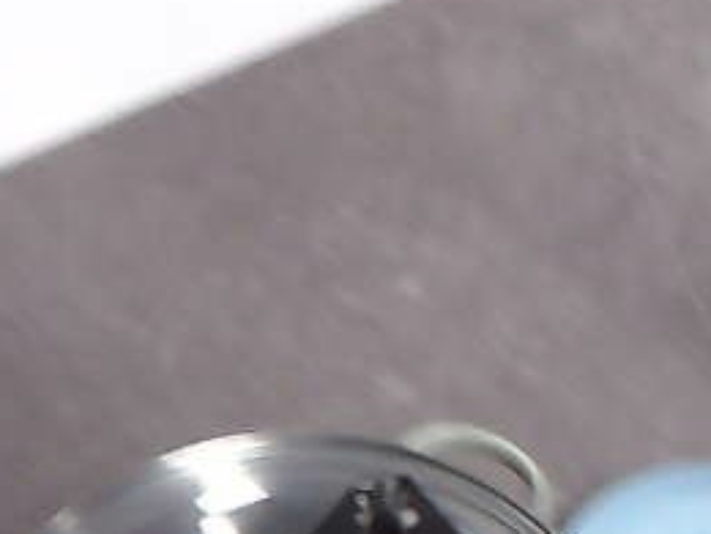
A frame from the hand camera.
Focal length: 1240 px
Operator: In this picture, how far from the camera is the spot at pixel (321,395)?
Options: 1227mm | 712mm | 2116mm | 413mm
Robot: 712mm
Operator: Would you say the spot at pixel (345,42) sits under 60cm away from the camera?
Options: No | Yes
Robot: No
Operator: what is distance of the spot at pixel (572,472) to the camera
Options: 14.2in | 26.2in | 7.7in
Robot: 26.2in
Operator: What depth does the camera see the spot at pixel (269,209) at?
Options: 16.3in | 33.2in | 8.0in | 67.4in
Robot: 33.2in
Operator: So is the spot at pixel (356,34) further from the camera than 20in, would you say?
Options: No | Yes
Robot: Yes
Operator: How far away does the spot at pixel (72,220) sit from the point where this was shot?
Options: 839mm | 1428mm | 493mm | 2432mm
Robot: 839mm
